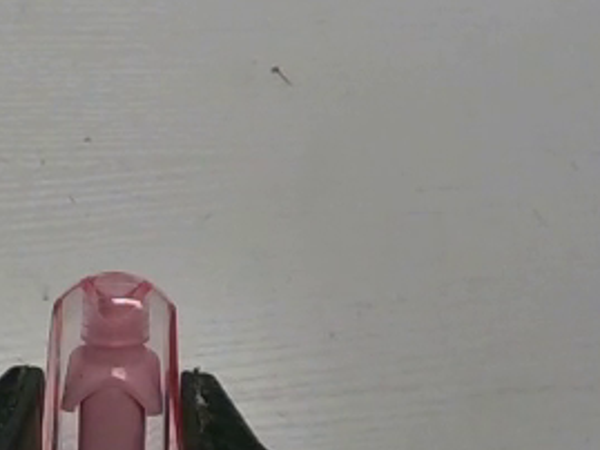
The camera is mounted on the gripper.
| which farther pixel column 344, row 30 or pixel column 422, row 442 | Pixel column 344, row 30 |
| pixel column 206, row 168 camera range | 35.0 centimeters |
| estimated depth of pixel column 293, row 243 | 34.9 centimeters |
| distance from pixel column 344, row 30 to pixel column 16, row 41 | 14.4 centimeters |
